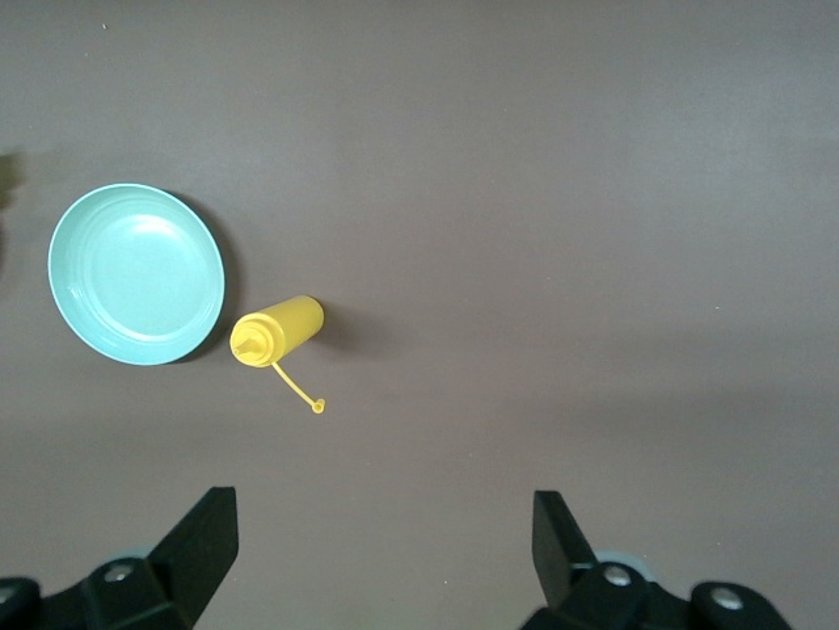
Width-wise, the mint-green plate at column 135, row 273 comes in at 7.8 inches.
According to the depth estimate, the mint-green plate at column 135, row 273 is 22.4 inches from the camera.
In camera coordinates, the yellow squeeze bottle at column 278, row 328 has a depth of 17.2 inches.
